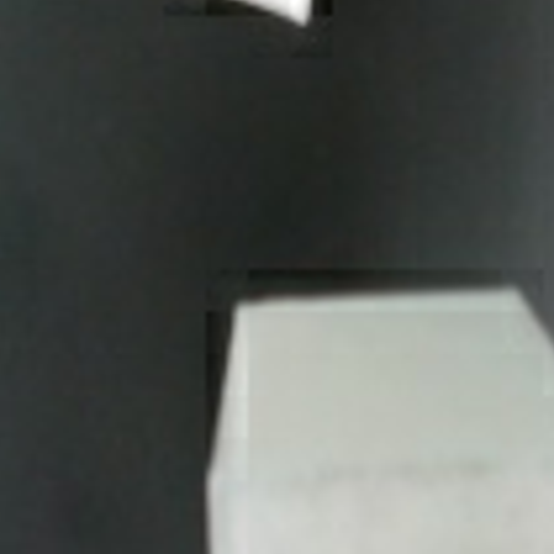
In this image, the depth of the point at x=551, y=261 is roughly 14 centimeters.
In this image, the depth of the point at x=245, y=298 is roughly 14 centimeters.
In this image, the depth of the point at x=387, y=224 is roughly 14 centimeters.
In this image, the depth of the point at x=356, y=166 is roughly 14 centimeters.
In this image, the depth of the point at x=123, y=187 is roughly 14 centimeters.
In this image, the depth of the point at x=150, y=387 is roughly 14 centimeters.
